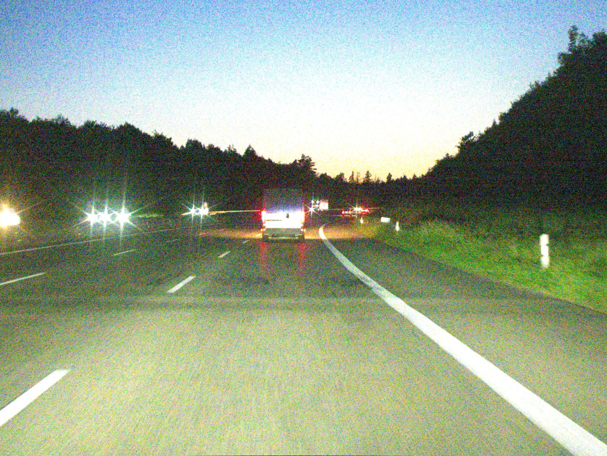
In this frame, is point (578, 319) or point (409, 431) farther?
point (578, 319)

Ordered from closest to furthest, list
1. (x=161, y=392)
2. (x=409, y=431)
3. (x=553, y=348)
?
(x=409, y=431), (x=161, y=392), (x=553, y=348)

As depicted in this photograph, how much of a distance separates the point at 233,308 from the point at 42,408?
915cm

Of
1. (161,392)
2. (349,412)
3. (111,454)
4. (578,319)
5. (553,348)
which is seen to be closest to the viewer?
(111,454)

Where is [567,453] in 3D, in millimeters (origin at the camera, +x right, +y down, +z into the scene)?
(1630, 1380, 8054)

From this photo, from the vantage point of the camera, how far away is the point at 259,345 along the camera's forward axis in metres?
13.9

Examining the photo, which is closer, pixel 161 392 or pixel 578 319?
pixel 161 392

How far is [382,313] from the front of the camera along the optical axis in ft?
59.5

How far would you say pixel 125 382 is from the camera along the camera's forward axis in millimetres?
10987

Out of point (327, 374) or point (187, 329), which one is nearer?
point (327, 374)

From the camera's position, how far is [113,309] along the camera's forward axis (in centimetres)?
1807

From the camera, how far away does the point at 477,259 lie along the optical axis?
34718 mm

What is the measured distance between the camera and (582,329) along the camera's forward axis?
53.0 feet

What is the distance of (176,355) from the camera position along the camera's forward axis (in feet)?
42.5

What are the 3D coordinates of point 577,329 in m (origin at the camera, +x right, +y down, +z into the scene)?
(3.39, 1.25, 16.12)

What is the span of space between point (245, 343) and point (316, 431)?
5.46 meters

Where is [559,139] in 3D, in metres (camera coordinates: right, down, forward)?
(12.99, -4.47, 66.24)

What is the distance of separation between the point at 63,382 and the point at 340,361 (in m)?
2.92

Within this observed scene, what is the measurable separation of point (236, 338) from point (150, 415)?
525cm

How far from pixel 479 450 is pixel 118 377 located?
13.5ft

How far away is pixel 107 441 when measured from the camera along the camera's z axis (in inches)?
326

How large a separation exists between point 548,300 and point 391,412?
40.1 ft

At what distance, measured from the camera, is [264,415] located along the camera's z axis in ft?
31.0
